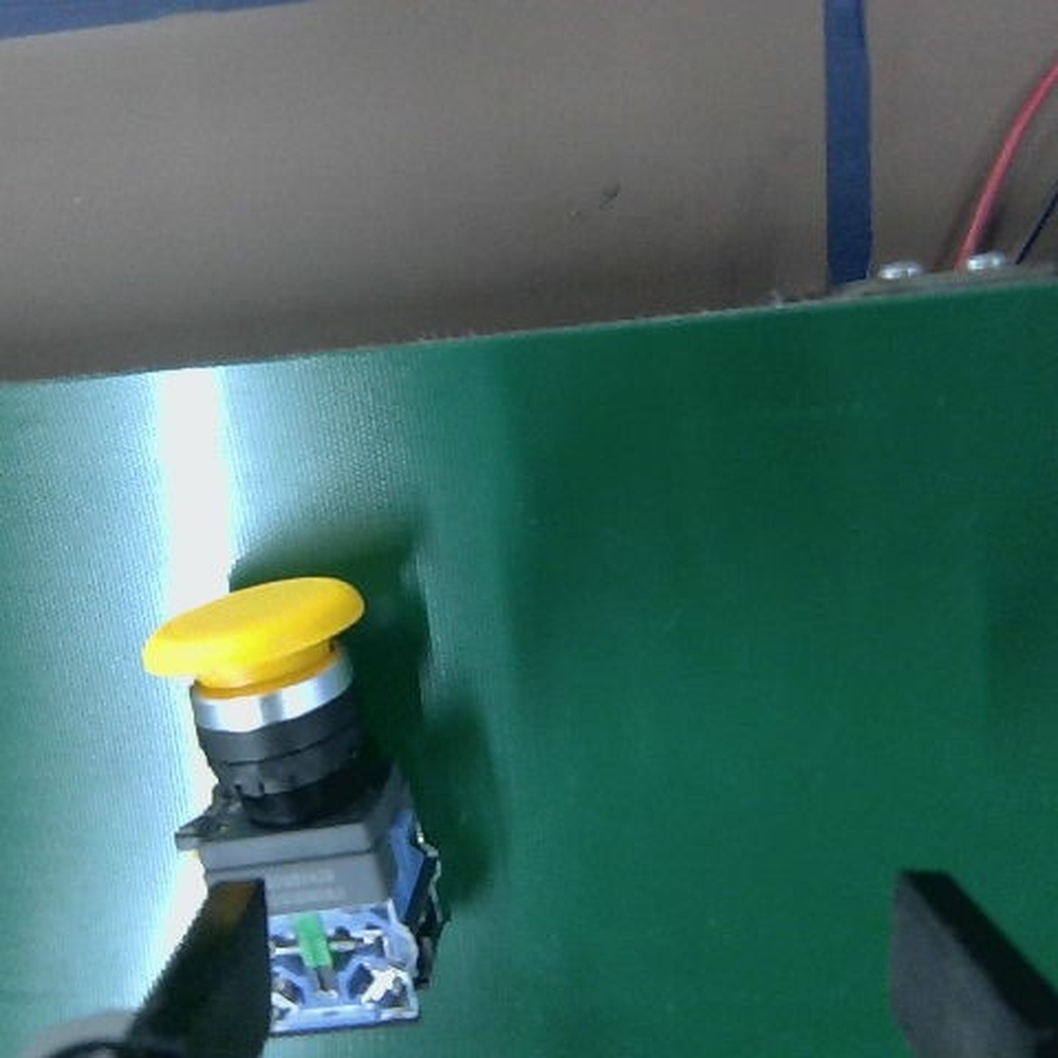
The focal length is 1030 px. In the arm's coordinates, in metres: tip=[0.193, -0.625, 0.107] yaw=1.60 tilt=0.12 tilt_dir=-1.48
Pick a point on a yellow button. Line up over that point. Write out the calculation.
Yellow button: at (261, 638)
Going straight down, the gripper lands at: (584, 789)
Gap right in the picture ≈ -0.054 m
Gap up in the picture ≈ 0.039 m
Picture right, in the arm's axes = (cos(yaw), sin(yaw)) = (cos(1.60), sin(1.60)) = (-0.029, 1.000)
Picture up, in the arm's axes = (-sin(yaw), cos(yaw)) = (-1.000, -0.029)
Move = gap right * picture right + gap up * picture up = -0.054 * (-0.029, 1.000) + 0.039 * (-1.000, -0.029) = (-0.037, -0.055) m
Target = tip + move = (0.193, -0.625) + (-0.037, -0.055) = (0.156, -0.680) m
Distance to move = sqrt((-0.037)^2 + (-0.055)^2) = 0.066 m
Already lined up (within 0.02 m)? 0.066 >= 0.02, so no
